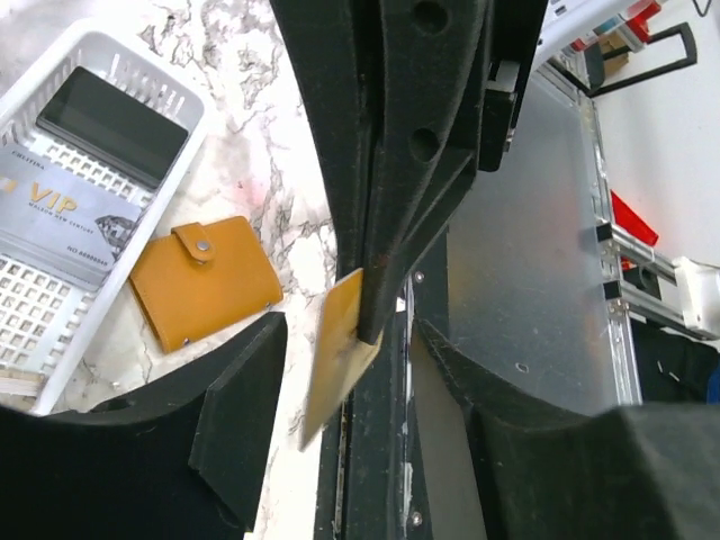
Input: If I flick the card holder at pixel (200, 278) sideways toward whichever left-or-right border of the image is closest, does it go left or right?
Output: left
Input: If this photo were mirrored left-to-right, would the silvery-white credit card at pixel (56, 216) then appear to the left of the gold card at pixel (343, 357)?
Output: no
Input: Sorting items by how far they are from the camera, farthest first, does the gold card at pixel (343, 357) come after the silvery-white credit card at pixel (56, 216)?
Output: yes
Input: If someone who confuses left with right were asked to point at the object on the right here, which would they point at, the silvery-white credit card at pixel (56, 216) or the gold card at pixel (343, 357)?
Output: the silvery-white credit card
Input: Moving the card holder at pixel (200, 278) the least distance sideways to touch a side border, which border, right or left, would it touch?
Output: left
